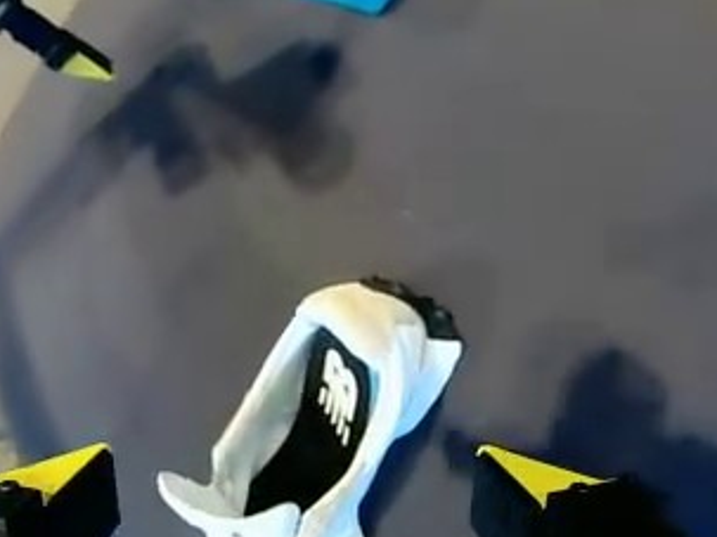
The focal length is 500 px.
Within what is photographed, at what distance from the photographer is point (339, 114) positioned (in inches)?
16.05

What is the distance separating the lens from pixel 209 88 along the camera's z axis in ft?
1.558

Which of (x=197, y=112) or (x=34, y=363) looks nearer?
(x=197, y=112)

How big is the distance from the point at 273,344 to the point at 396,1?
12.67 inches

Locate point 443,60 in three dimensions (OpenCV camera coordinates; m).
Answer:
(0.073, -0.169, 0.379)

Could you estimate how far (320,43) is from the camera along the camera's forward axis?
42.9 centimetres

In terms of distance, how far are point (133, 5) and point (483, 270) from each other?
1.933 ft

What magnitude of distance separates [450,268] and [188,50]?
15.22 inches

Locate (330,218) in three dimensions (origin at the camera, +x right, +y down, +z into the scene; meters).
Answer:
(-0.022, -0.039, 0.393)

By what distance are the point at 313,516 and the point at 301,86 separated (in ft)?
1.159

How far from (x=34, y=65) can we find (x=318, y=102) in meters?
1.473

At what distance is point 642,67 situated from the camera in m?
0.314

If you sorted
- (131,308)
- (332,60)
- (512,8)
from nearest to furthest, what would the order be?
(512,8) → (332,60) → (131,308)

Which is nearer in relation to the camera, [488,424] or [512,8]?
[488,424]

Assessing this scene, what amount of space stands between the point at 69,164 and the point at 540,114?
1.806 feet

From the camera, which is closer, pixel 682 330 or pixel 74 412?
pixel 682 330

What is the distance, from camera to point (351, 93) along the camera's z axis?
0.406 meters

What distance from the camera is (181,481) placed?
240mm

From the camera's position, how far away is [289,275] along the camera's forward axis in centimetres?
39.7

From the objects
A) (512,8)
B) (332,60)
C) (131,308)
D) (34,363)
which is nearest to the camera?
(512,8)

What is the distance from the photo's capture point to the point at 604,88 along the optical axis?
32.5 centimetres

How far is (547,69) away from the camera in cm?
34.4

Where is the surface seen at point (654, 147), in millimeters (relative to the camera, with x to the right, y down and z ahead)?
(214, -85, 304)
